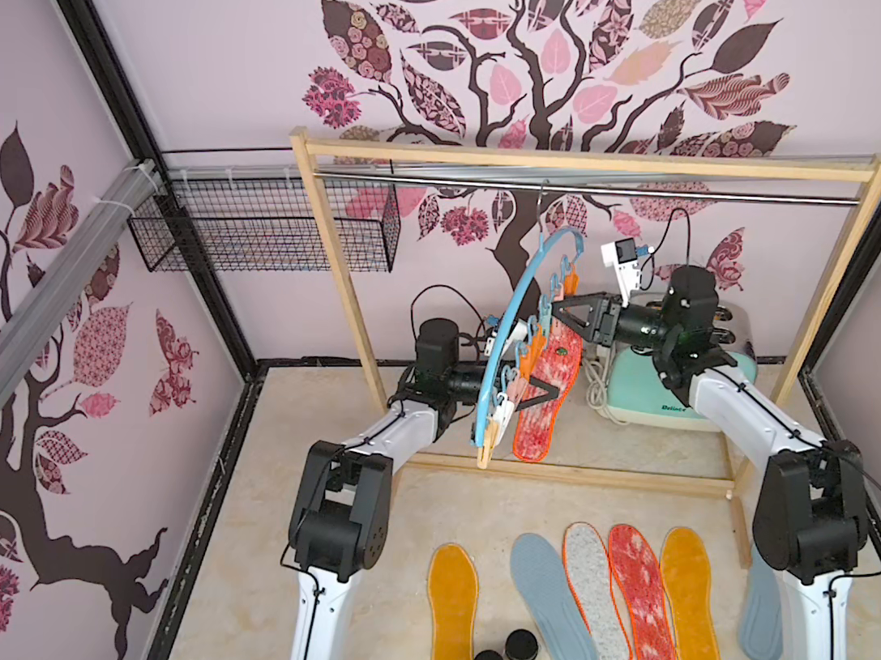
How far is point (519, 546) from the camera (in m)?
0.982
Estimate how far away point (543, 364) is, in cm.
88.7
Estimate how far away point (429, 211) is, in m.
1.028
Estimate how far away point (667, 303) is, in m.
0.773
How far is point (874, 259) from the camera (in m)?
1.056
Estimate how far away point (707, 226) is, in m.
1.041
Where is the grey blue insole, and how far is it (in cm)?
(536, 560), 95.4 cm
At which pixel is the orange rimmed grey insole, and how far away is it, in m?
(584, 551), 0.956 m
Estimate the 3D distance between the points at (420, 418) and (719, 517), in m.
0.560
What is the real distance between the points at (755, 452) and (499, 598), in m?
0.459
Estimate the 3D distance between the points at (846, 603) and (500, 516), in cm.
53.7
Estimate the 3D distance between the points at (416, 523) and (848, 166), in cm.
77.7
